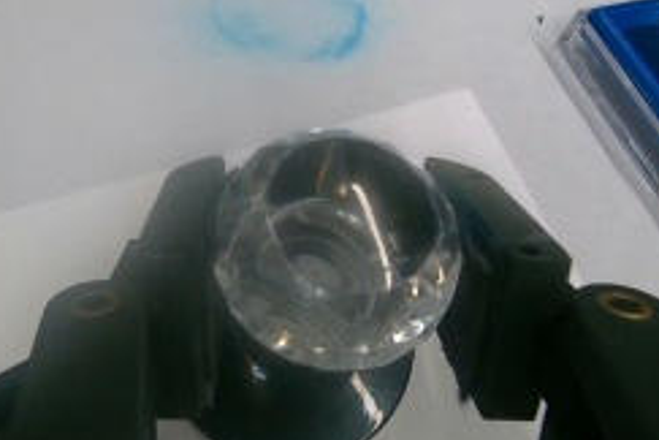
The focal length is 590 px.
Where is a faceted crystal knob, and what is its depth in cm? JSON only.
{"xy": [337, 240], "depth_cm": 8.7}
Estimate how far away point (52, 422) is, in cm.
5.4
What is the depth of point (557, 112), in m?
0.176
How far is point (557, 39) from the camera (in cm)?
19.0
